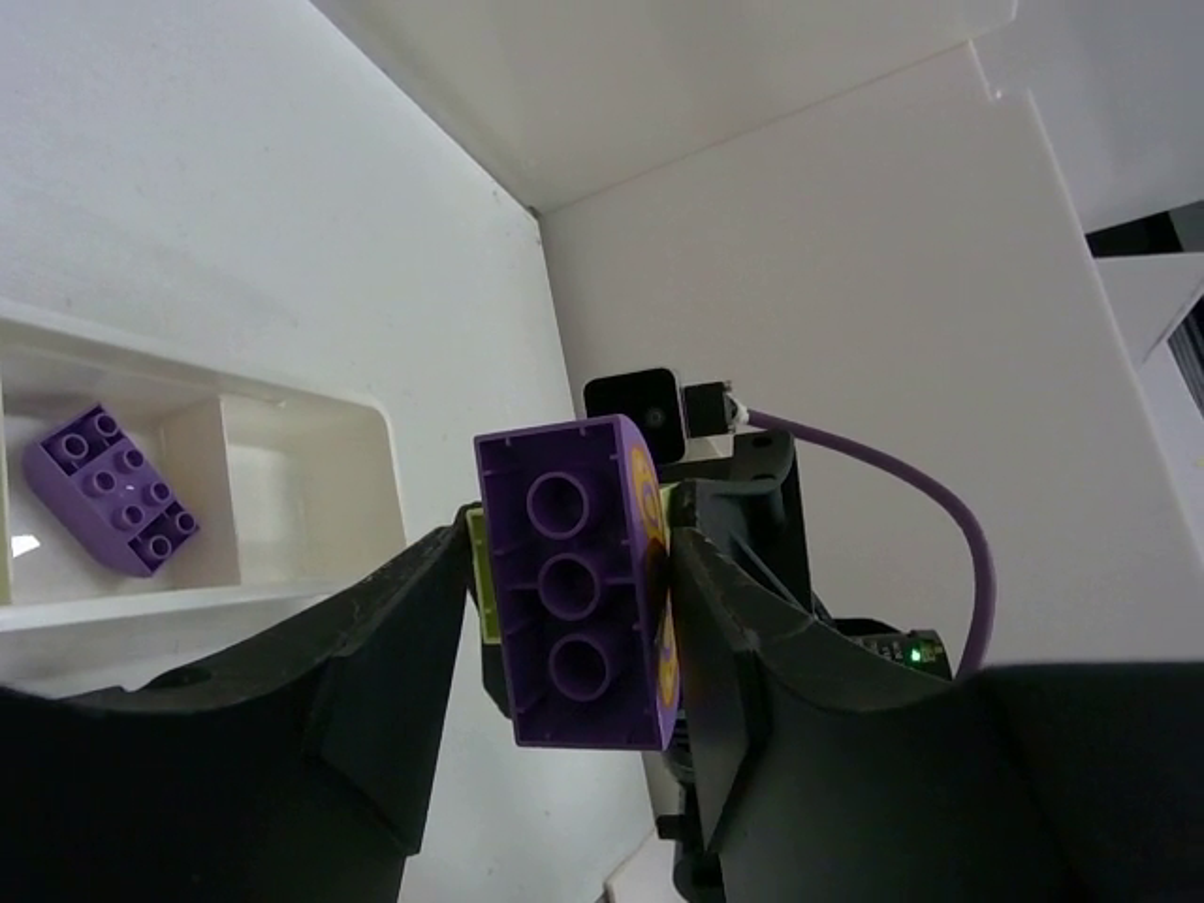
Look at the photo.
Panning which way, right or left, would bring the purple brick at <85, 469> through the centre of the view before it exits?
(1) right
(2) left
-> 2
If we cropped this photo down to only its left half, would the part of the white container tray at <283, 469> still be in it?
(1) yes
(2) no
-> 1
